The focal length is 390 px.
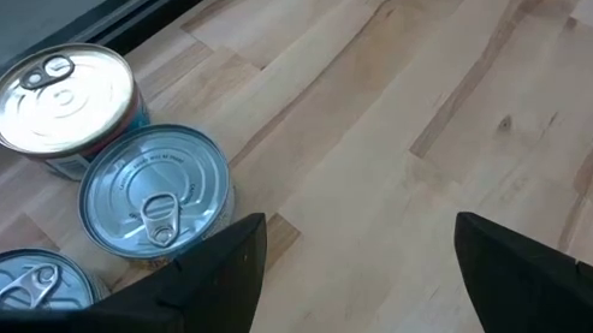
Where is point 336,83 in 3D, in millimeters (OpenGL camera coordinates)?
(32, 66, -308)

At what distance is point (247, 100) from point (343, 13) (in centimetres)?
12.5

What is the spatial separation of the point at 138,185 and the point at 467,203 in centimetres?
21.0

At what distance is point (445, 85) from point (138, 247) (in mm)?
249

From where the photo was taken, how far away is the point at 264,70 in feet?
1.036

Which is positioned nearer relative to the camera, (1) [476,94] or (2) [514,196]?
(2) [514,196]

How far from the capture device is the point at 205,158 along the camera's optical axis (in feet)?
0.793

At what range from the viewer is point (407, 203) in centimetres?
25.9

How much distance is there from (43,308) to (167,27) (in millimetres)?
233

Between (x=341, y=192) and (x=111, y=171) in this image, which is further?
(x=341, y=192)

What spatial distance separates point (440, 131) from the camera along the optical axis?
0.936ft

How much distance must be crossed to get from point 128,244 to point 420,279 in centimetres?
17.1

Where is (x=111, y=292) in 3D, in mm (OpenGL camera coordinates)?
(-109, -74, -239)

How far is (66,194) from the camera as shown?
26.9 cm

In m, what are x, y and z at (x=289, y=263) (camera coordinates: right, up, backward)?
(-0.004, -0.060, -0.243)

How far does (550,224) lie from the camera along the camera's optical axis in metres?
0.249

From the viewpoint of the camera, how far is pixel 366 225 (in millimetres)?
253

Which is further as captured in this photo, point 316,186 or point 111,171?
point 316,186

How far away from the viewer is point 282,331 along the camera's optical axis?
226 mm

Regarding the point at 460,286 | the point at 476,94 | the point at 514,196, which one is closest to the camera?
the point at 460,286

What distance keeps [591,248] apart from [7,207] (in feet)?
1.256

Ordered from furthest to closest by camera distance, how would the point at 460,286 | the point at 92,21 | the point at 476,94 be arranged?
the point at 92,21 > the point at 476,94 > the point at 460,286

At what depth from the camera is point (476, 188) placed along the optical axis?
0.865ft
